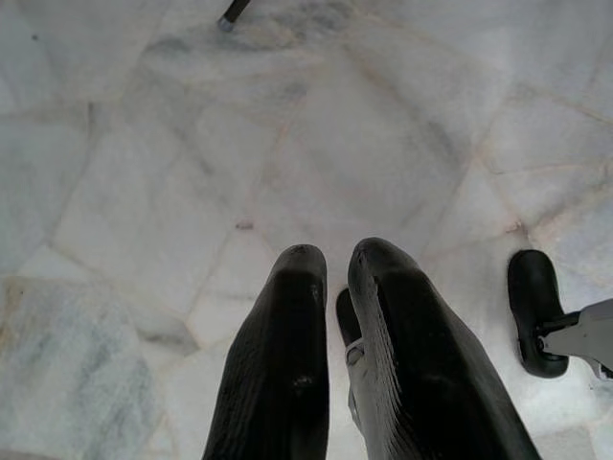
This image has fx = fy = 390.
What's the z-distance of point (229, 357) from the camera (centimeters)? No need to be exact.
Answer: Around 7 cm.
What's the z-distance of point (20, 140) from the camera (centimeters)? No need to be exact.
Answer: Around 82 cm.
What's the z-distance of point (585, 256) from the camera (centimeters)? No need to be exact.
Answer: Around 63 cm.
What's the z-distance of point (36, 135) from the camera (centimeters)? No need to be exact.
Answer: Around 82 cm.
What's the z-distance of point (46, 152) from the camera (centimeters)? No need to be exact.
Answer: Around 81 cm.
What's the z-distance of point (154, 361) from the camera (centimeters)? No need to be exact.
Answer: Around 71 cm.
